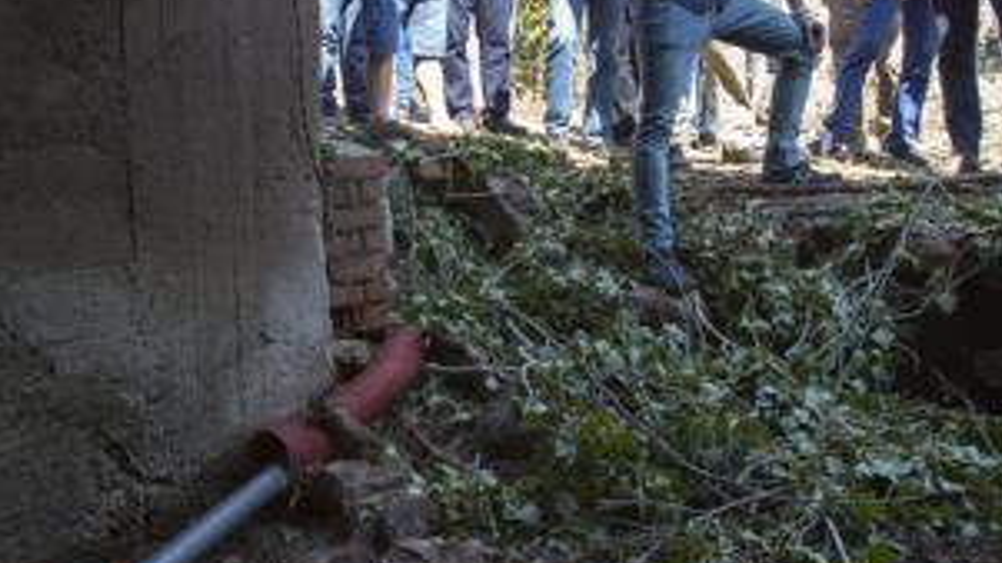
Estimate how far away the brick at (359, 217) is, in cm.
318.9
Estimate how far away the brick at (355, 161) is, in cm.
318.4
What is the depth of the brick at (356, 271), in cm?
318.3
